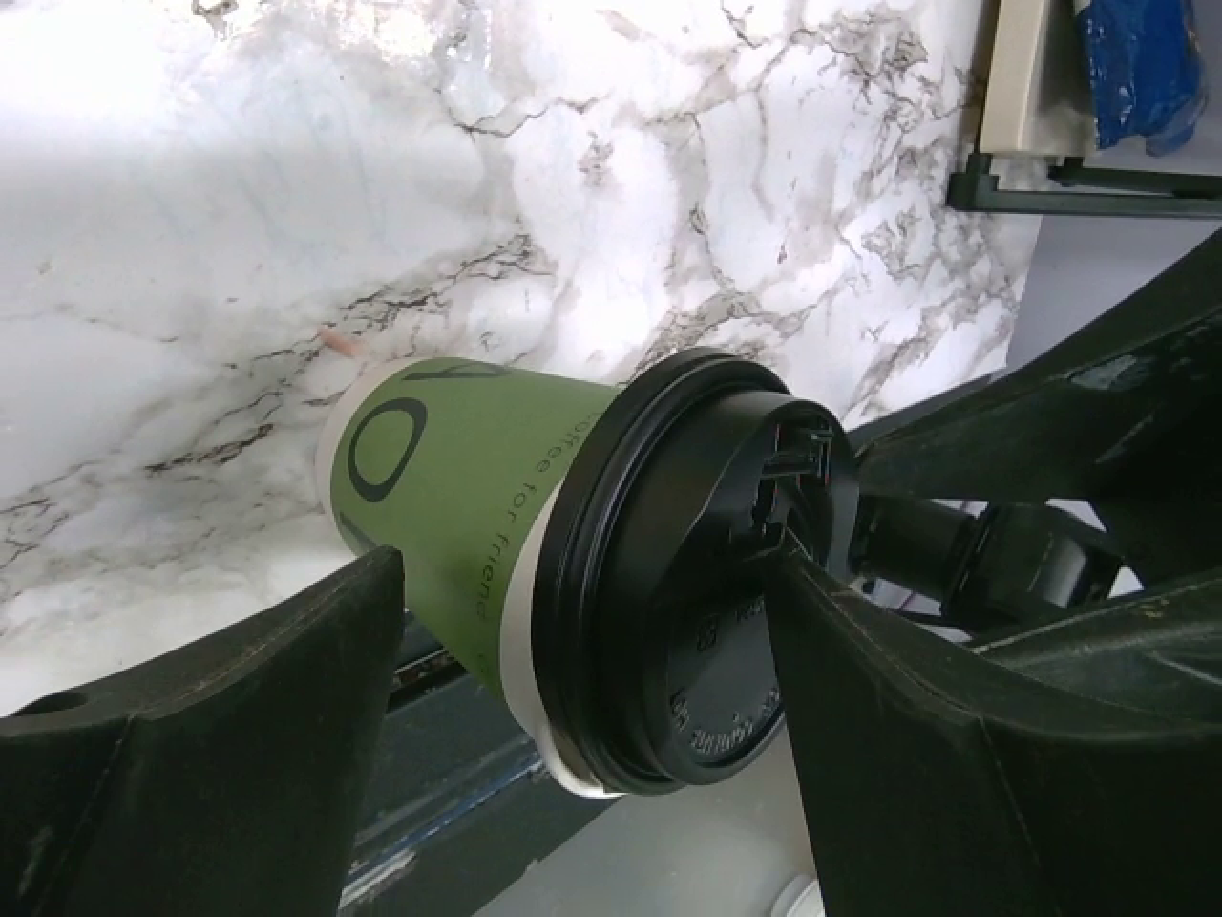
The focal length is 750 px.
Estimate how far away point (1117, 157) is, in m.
0.618
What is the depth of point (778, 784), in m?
0.557
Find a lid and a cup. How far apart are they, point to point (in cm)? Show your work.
Lid: at (707, 469), depth ≈ 12.5 cm
Cup: at (587, 530), depth ≈ 12.4 cm
Offset across the image ≈ 2.2 cm
Depth offset = 12.5 - 12.4 = 0.1 cm
Straight-line distance = sqrt(offset across the image^2 + depth offset^2) = sqrt(2.2^2 + 0.1^2) = 2.2 cm
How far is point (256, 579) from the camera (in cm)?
20.2
